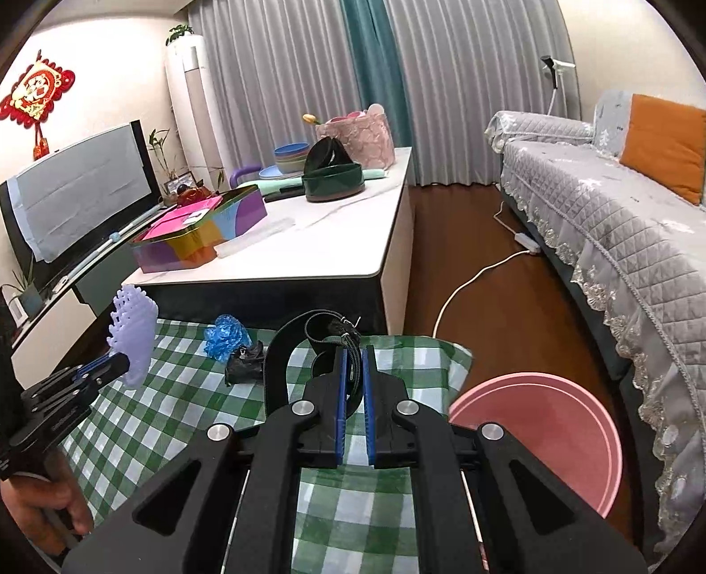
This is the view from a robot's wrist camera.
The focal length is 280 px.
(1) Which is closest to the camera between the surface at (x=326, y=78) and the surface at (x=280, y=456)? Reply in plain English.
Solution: The closer one is the surface at (x=280, y=456).
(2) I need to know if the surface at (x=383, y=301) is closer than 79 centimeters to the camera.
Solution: yes
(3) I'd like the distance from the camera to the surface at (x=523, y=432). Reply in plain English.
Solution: I'd say 31.5 centimeters.
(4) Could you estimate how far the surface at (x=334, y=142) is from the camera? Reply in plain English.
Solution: About 65.7 centimeters.
